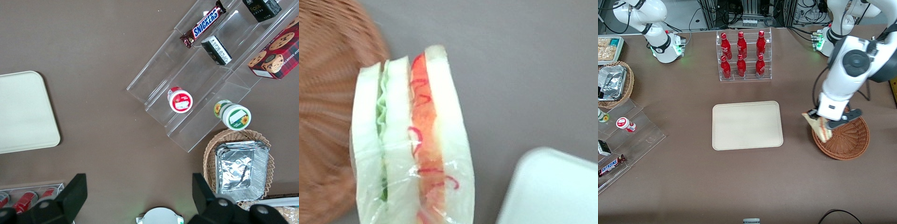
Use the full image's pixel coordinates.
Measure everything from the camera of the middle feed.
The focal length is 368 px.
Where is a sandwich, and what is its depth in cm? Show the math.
Location: (413, 187)
Endpoints: (358, 213), (474, 200)
Apparent size = √((474 − 358)² + (213 − 200)²) = 117 px
Physical size ≈ 4.6 cm
Depth = focal length × physical size / apparent size = 368 × 4.6 / 117 = 14.5 cm
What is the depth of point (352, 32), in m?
0.389
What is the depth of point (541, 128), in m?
0.434
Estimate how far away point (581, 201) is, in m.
0.443
